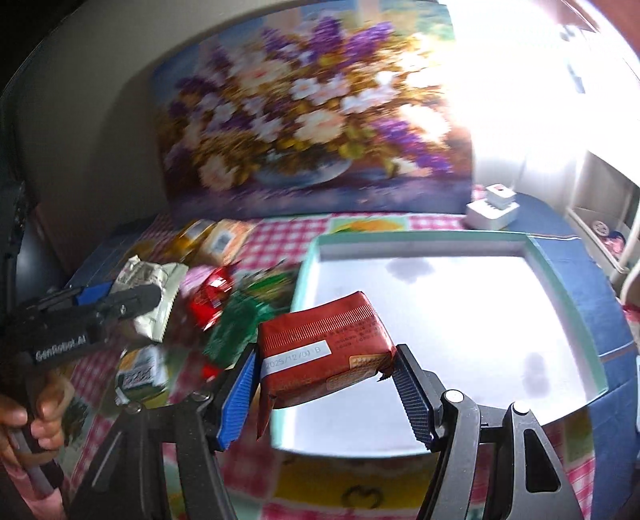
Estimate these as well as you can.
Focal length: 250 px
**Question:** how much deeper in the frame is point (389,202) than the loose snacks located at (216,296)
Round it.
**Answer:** 14 centimeters.

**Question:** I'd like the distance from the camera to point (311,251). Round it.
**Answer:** 28 centimeters.

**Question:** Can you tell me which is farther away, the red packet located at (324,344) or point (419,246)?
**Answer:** Point (419,246).

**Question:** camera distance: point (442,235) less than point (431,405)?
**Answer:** No.

